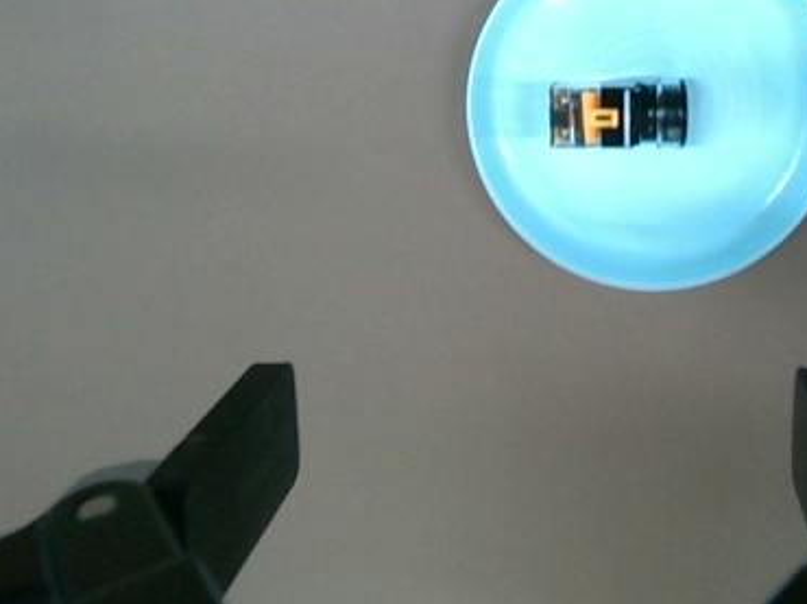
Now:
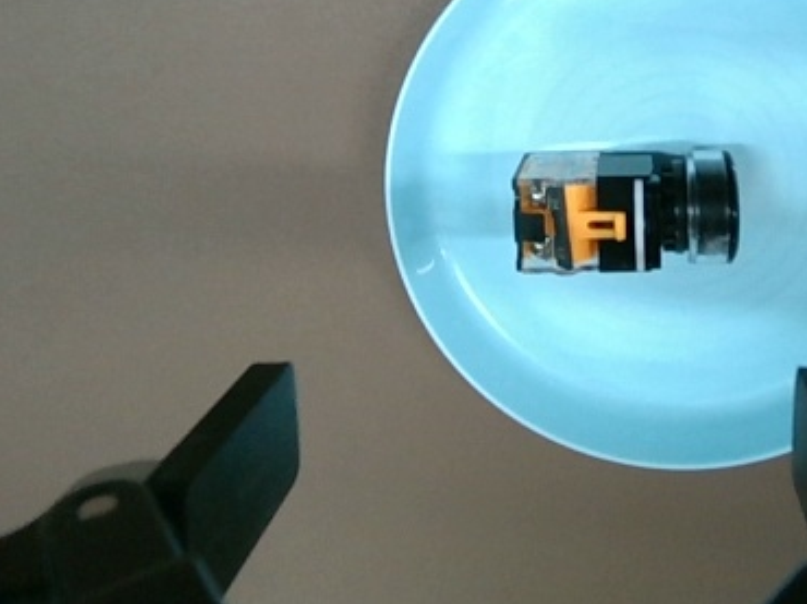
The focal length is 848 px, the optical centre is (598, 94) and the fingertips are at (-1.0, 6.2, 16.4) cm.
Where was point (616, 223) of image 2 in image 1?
[612, 117]
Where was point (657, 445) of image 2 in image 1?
[633, 272]
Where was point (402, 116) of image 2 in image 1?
[480, 54]
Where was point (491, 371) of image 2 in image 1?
[528, 222]
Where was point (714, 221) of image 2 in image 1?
[672, 119]
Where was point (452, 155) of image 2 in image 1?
[509, 83]
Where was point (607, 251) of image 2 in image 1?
[606, 134]
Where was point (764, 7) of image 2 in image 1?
out of view
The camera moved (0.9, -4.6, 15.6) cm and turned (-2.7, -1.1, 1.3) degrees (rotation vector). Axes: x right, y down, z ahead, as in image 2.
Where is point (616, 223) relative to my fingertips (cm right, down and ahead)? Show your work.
Same point in image 1: (612, 117)
Lens distortion: small
With the camera's turn undone = (612, 117) rotated by (2.7, 1.1, -1.3) degrees = (628, 77)
Disparity in y = 77 - 223 = -146 px
Pixels from centre = 77 - 94 = -17 px
Depth = (focal length * move down - pixels from centre * move ahead) / disparity = (848 * (-4.6) - (-17) * 15.6) / (-146) = (-3900.8 - (-265.2)) / (-146) = -3635.6 / (-146) = 24.9 cm
Right of the camera = (x - centre x) * depth / focal length = (616 - 598) * 24.9 / 848 = 0.5 cm
Down from the camera = (y - centre y) * depth / focal length = (223 - 94) * 24.9 / 848 = 3.8 cm
Offset = (right, down, depth) - fingertips = (0.5, 3.8, 24.9) - (-1.0, 6.2, 16.4) = (1.5, -2.4, 8.5) cm
Between the fingers? no
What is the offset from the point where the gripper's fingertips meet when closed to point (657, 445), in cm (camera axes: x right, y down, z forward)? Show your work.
Same point in image 1: (633, 272)
Lens distortion: small
With the camera's turn undone = (633, 272) rotated by (2.7, 1.1, -1.3) degrees = (652, 230)
Disparity in y = 230 - 445 = -215 px
Pixels from centre = 230 - 94 = 136 px
Depth = (focal length * move down - pixels from centre * move ahead) / disparity = (848 * (-4.6) - 136 * 15.6) / (-215) = (-3900.8 - 2121.6) / (-215) = -6022.4 / (-215) = 28.0 cm
Right of the camera = (x - centre x) * depth / focal length = (657 - 598) * 28.0 / 848 = 1.9 cm
Down from the camera = (y - centre y) * depth / focal length = (445 - 94) * 28.0 / 848 = 11.6 cm
Offset = (right, down, depth) - fingertips = (1.9, 11.6, 28.0) - (-1.0, 6.2, 16.4) = (2.9, 5.4, 11.6) cm
Between the fingers? no
